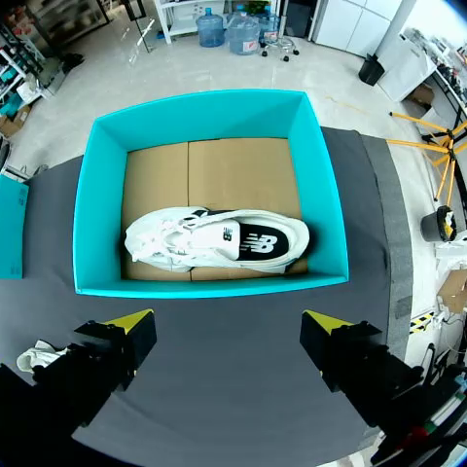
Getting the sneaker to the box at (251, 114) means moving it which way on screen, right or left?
right
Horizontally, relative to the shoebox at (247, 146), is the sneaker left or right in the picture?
left
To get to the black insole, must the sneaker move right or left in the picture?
right
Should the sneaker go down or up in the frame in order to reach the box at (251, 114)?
up
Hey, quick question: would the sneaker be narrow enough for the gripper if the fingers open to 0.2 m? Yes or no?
yes
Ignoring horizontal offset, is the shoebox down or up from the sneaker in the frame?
up
